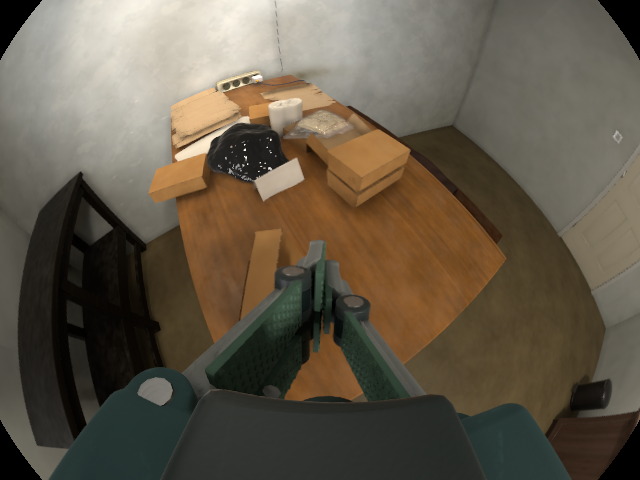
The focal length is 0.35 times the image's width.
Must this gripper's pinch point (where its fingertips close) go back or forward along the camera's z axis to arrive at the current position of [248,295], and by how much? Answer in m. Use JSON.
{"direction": "forward", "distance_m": 0.059}

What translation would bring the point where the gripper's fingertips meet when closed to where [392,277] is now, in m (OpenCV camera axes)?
(0.130, 0.034, 0.212)

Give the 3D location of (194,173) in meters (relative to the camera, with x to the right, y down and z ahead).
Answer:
(-0.298, -0.158, 0.451)

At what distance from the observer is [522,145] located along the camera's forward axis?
4.709 ft

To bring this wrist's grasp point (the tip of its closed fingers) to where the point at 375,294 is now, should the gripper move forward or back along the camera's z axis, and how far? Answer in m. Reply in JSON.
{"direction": "forward", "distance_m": 0.196}

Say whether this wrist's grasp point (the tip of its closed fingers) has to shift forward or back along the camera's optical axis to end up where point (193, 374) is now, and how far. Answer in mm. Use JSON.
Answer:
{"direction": "back", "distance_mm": 122}

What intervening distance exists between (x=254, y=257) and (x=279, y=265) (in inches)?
1.33

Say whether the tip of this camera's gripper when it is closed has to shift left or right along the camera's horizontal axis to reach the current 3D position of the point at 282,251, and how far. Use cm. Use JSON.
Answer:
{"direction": "left", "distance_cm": 4.7}

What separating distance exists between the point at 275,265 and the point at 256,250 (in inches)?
1.41

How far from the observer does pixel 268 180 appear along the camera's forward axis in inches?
17.84

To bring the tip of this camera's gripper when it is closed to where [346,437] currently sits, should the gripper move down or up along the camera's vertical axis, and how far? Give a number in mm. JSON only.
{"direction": "up", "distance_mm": 15}

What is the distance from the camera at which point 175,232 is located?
1.301 metres

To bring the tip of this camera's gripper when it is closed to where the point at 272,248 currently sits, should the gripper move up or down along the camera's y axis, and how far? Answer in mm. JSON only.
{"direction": "up", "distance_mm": 25}

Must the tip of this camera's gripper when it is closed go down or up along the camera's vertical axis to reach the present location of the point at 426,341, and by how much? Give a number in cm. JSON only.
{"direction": "down", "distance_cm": 14.1}

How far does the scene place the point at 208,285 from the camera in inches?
14.55

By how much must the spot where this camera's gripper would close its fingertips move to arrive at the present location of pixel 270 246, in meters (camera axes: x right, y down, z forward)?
(-0.061, -0.027, 0.084)

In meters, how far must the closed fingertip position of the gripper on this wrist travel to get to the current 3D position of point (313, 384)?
0.224

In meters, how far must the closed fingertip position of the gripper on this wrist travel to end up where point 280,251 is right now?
0.097

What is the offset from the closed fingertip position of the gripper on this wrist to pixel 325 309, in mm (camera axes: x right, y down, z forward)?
(1, 6, -47)

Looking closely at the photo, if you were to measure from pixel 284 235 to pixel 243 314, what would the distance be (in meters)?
0.107
